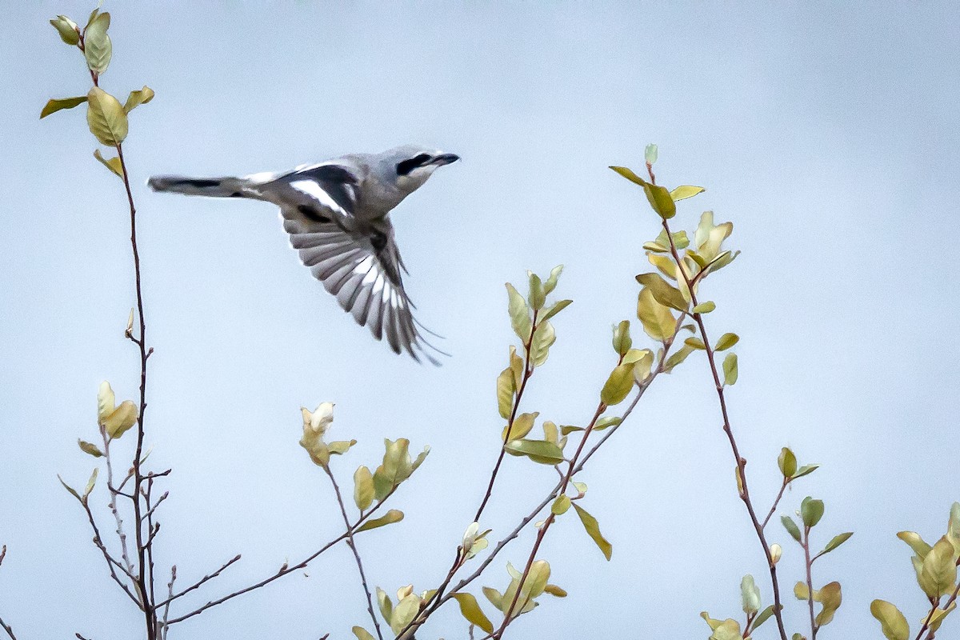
For my depth test, please say which of the surface at (954, 550) and the surface at (355, 266) is the farther object.
=> the surface at (355, 266)
closest to cam between the surface at (510, 390) and the gray shrike?
=> the surface at (510, 390)
